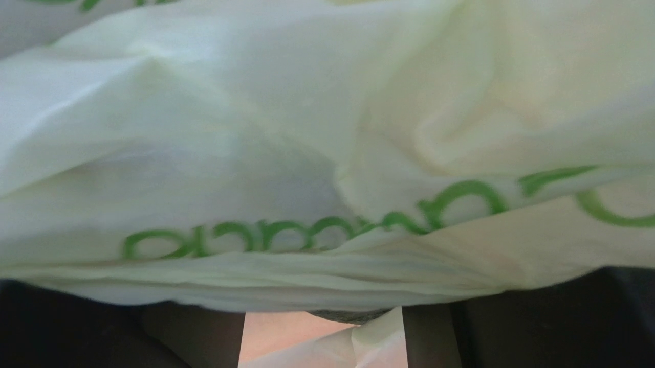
Find the depth of the surface at 448,337. Roughly is fine.
Answer:
83 mm
